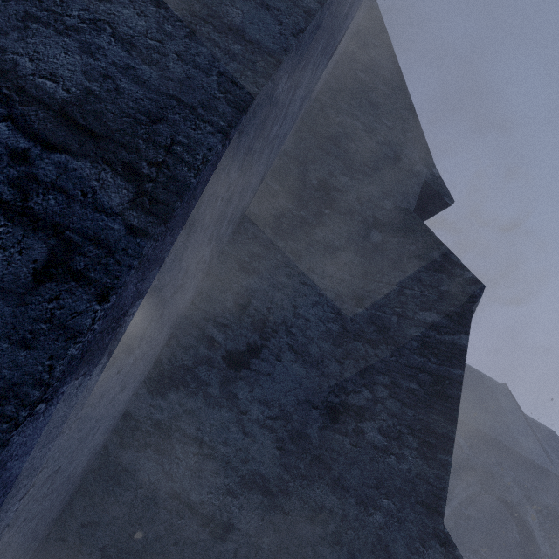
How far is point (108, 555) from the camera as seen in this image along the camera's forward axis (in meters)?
2.57

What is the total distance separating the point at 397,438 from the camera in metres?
3.02

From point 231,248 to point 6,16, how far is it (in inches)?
107

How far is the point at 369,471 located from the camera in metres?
2.94

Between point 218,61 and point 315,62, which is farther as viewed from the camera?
point 315,62

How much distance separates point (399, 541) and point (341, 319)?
2.30 metres

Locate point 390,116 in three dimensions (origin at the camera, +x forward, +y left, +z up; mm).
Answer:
(5352, -2132, 3119)

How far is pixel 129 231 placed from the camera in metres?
1.03

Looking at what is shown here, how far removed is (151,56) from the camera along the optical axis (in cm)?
126

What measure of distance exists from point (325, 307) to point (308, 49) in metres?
2.79

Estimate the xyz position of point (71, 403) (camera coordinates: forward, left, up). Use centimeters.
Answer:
(117, 87, -52)

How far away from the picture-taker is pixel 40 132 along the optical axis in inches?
40.7

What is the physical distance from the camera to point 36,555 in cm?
239

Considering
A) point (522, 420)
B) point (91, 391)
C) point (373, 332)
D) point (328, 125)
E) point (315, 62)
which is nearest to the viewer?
point (91, 391)

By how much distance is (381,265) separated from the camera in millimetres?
4141

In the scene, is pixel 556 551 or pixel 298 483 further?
pixel 556 551

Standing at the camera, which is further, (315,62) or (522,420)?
(522,420)

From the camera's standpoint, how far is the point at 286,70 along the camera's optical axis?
5.58 feet

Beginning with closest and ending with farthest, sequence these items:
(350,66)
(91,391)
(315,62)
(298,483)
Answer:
(91,391) → (315,62) → (298,483) → (350,66)

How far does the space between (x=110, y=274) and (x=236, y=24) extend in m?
1.46

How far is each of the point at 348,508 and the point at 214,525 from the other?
1.37 meters

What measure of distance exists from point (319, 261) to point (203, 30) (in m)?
2.98

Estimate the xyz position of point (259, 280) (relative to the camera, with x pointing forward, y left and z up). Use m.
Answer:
(3.71, 0.26, -0.02)
